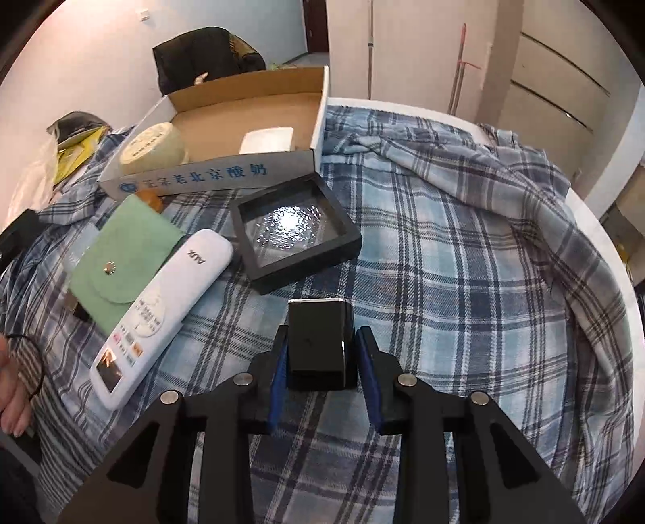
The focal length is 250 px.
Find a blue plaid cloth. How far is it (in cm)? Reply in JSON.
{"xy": [464, 282], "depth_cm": 14.0}
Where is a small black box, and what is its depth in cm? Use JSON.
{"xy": [319, 343], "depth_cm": 9.7}
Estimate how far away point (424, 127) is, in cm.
23.0
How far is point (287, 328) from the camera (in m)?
0.11
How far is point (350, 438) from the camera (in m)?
0.10
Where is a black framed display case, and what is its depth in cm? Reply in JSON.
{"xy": [294, 234], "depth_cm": 16.6}
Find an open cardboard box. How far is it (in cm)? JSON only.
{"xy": [194, 179], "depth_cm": 17.9}
